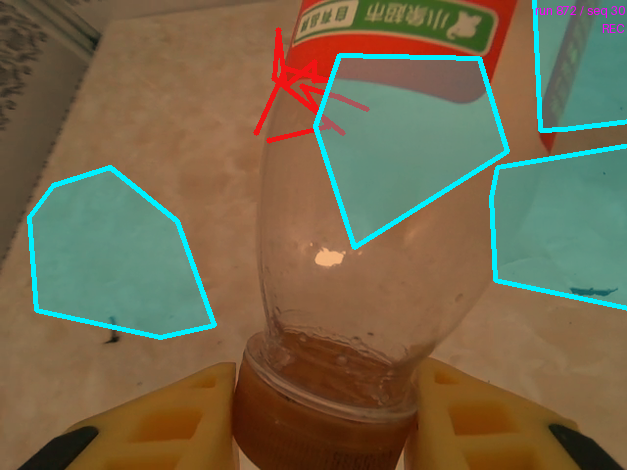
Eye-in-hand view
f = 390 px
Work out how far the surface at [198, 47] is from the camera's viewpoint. about 482 mm
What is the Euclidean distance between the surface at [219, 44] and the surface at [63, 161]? about 276 mm
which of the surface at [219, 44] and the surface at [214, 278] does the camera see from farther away the surface at [219, 44]
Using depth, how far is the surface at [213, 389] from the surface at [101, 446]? about 22 mm
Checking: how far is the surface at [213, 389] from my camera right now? about 77 mm
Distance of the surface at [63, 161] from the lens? about 533 mm
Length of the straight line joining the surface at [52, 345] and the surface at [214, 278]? about 230 mm
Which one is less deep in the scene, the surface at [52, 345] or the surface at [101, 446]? the surface at [101, 446]
